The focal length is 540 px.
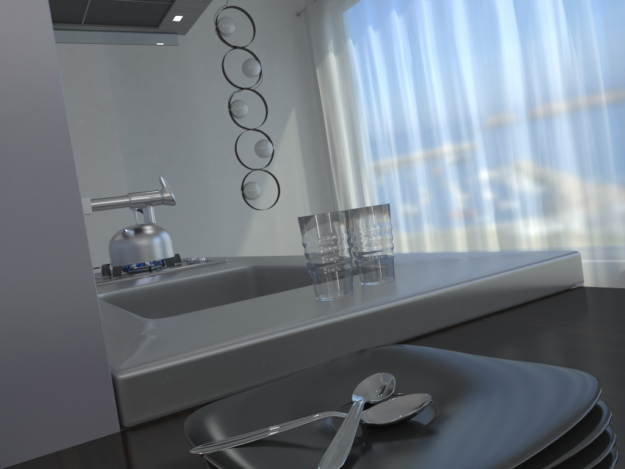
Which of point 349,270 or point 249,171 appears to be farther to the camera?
point 249,171

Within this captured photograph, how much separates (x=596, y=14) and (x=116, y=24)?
2.50 metres

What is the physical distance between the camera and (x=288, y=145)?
5425mm

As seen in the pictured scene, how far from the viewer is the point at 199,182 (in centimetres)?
496

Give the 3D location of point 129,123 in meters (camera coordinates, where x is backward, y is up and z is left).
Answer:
(-4.67, 0.96, 1.58)

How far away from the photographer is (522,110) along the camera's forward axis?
11.1 ft

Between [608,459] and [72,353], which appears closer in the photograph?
[608,459]

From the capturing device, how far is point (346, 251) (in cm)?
74

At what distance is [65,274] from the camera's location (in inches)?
19.5

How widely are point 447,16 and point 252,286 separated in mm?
3004

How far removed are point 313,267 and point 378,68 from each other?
4115 millimetres

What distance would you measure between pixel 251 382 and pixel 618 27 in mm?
3031

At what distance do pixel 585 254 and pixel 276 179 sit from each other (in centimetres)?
247

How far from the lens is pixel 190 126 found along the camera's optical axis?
194 inches

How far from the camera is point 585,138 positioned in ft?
10.0

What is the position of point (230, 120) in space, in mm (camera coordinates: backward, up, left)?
(-5131, 1079, 778)

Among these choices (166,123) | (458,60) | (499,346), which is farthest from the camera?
(166,123)

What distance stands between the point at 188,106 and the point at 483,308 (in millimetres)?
4583

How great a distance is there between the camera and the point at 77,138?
367 cm

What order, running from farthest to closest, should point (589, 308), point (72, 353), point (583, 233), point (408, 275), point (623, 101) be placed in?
point (583, 233) → point (623, 101) → point (408, 275) → point (589, 308) → point (72, 353)

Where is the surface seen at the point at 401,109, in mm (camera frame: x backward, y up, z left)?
(-4407, 1021, -728)

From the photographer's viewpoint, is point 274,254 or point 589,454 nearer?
point 589,454

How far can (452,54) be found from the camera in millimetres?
3855
